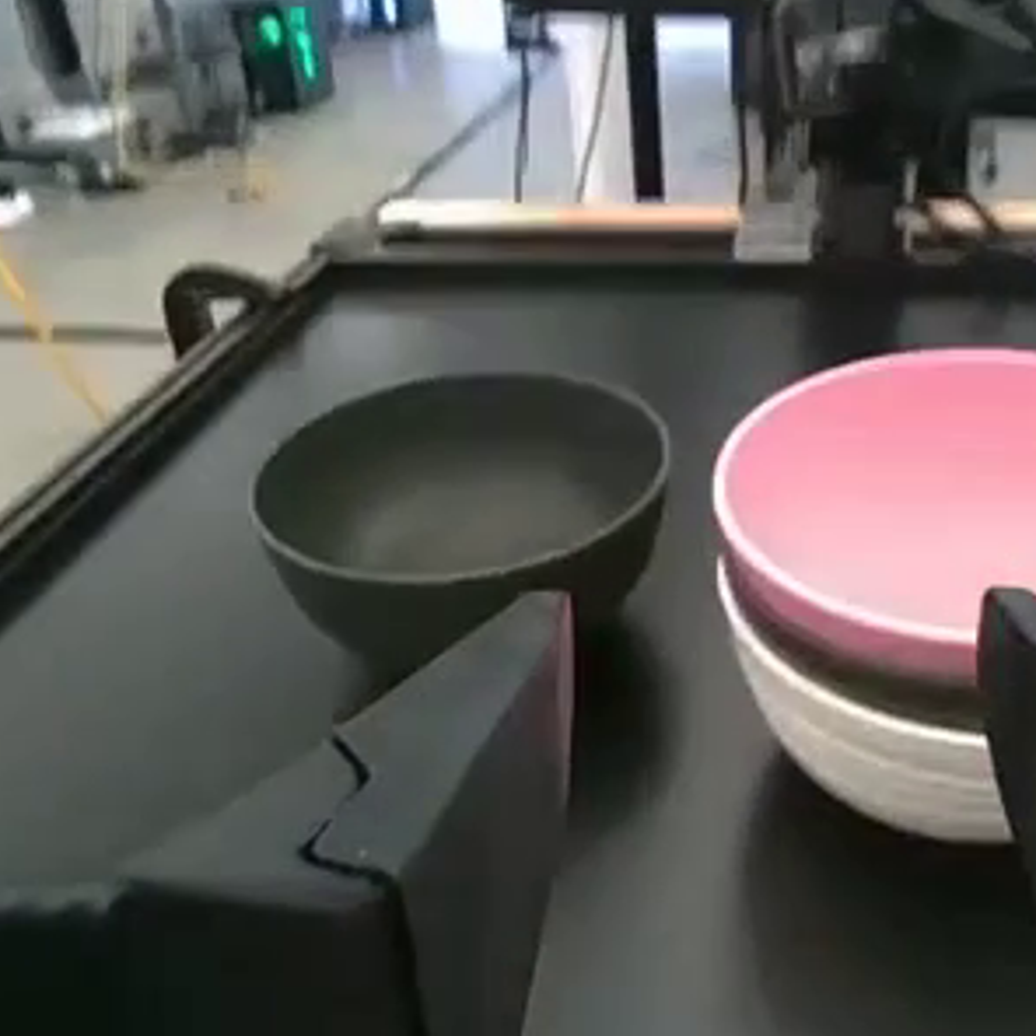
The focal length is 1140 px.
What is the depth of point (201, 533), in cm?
51.8
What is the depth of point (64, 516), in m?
0.531
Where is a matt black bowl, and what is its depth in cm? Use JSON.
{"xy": [463, 495], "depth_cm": 47.2}
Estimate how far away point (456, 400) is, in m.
0.472
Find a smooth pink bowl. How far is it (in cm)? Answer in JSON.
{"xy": [943, 474], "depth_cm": 39.2}
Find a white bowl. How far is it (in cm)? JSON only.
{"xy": [904, 771], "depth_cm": 29.4}
